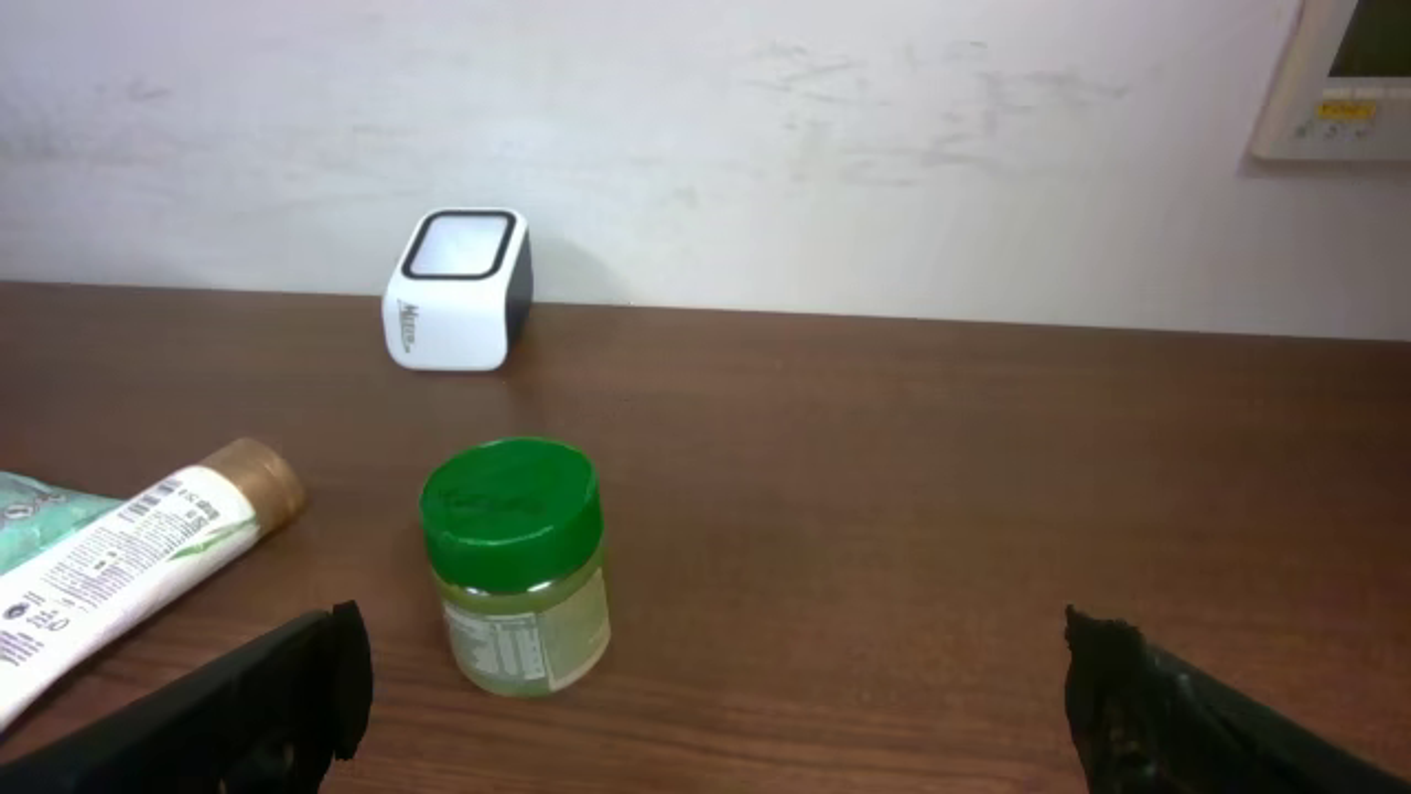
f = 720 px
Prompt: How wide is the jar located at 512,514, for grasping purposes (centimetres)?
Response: Roughly 6.0 cm.

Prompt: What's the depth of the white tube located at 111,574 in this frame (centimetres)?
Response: 29.5 cm.

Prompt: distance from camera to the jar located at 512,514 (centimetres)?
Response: About 25.5 cm from the camera.

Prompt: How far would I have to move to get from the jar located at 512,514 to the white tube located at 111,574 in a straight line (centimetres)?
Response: Just about 18.6 cm.

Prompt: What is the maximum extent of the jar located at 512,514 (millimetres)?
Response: It's 99 mm long.

